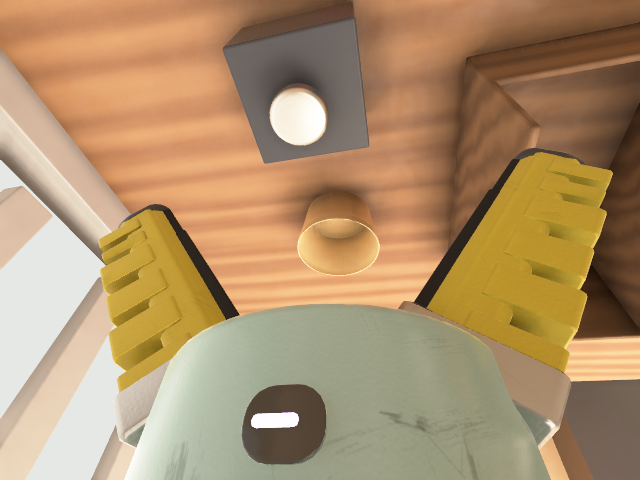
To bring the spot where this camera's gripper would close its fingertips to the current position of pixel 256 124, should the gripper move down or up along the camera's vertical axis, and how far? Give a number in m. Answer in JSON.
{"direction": "up", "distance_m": 0.080}

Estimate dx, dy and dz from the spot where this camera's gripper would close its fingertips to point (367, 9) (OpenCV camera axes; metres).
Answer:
(0.031, -0.166, 0.128)

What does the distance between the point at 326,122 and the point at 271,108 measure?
0.037 metres

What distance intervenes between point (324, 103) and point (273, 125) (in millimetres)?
37

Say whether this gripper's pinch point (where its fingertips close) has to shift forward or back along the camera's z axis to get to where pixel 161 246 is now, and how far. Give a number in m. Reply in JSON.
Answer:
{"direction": "back", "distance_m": 0.023}

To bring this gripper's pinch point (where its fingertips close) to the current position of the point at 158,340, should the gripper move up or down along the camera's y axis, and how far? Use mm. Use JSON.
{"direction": "down", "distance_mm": 32}

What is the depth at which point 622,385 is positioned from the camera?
4.114 ft

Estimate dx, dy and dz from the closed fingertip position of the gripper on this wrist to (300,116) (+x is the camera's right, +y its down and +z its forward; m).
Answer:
(-0.018, -0.072, 0.096)

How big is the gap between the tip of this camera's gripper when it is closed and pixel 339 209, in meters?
0.214

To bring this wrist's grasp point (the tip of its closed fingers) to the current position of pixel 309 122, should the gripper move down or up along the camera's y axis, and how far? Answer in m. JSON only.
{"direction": "up", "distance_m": 0.069}

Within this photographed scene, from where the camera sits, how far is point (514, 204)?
0.079 m

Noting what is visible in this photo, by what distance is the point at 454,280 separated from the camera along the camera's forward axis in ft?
0.222

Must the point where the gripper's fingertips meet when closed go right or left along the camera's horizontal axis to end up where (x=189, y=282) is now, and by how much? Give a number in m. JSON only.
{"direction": "left", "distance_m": 0.038}

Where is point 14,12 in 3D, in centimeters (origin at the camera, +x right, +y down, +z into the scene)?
(-24.4, -18.2, 25.8)

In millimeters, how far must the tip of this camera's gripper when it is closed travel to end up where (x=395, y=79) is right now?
215

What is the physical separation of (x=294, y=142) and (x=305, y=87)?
37 mm

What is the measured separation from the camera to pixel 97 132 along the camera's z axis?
12.88 inches

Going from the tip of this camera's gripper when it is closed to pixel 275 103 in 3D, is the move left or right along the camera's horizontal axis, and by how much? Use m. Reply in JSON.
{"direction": "left", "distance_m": 0.034}

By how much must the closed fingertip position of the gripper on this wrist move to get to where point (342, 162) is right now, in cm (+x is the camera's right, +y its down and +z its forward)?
(1.9, -7.1, 22.0)

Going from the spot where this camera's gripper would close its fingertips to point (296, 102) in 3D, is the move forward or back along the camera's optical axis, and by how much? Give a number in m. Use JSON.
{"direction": "forward", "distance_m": 0.090}
